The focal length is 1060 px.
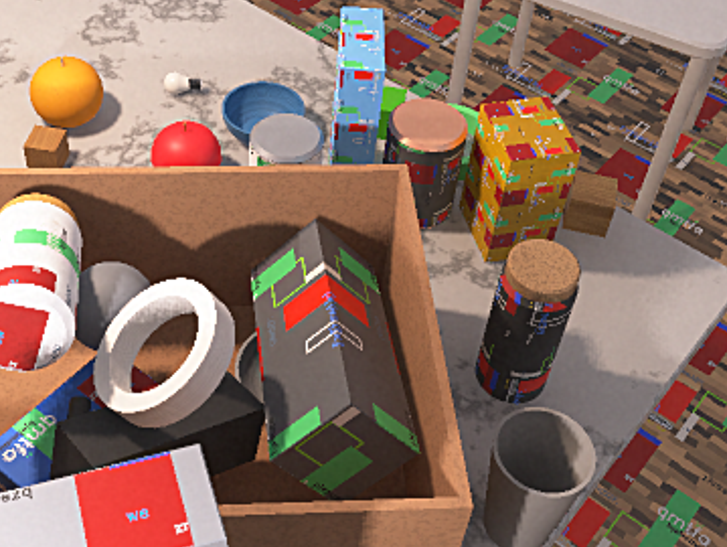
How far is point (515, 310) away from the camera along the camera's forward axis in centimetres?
82.7

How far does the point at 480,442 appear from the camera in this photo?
888 mm

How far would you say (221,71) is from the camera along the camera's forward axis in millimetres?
1172

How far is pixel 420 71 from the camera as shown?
2269mm

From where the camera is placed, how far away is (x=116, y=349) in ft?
2.45

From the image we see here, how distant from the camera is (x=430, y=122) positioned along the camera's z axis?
977 mm

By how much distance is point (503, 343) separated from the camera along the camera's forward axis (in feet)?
2.82

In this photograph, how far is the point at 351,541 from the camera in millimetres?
676
